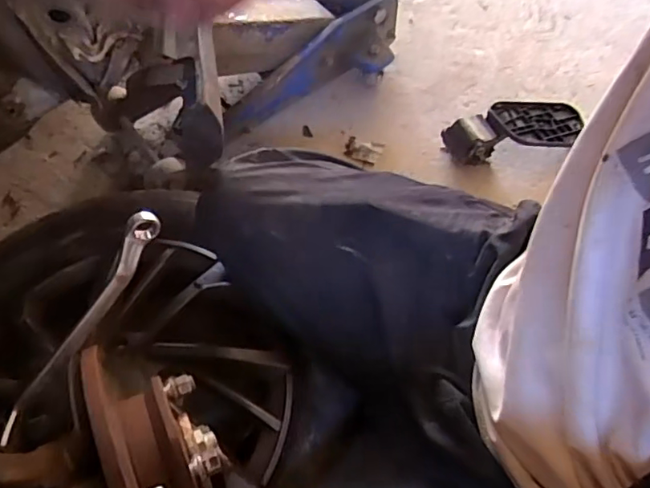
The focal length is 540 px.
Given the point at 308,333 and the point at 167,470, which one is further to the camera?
the point at 308,333

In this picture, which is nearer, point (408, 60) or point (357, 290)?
point (357, 290)

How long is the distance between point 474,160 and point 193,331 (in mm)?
576

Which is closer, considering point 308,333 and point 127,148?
point 308,333

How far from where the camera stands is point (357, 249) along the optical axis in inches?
21.84

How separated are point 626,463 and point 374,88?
2.821 ft

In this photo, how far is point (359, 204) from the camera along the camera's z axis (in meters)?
0.556

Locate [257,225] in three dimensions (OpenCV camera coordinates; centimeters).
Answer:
(-7.2, -2.0, 57.9)

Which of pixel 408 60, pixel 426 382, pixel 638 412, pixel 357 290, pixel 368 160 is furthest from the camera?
pixel 408 60

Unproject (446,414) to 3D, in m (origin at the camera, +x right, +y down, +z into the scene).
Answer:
(0.109, 0.153, 0.480)

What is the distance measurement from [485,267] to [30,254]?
593mm

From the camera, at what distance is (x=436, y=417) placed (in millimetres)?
485

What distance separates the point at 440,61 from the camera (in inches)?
43.47

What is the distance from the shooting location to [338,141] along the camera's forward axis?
102.1 centimetres

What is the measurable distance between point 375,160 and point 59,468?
750mm

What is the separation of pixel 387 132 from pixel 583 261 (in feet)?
2.424

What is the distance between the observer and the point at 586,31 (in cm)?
113.5

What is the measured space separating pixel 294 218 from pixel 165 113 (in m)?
0.604

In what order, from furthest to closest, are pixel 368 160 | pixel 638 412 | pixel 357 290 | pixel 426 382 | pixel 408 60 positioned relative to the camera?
1. pixel 408 60
2. pixel 368 160
3. pixel 357 290
4. pixel 426 382
5. pixel 638 412

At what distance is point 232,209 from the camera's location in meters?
0.589

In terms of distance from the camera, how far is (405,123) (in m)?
1.046

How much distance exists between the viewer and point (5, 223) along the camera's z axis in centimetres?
97.3

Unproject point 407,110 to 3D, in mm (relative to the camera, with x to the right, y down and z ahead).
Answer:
(162, -264, 1059)
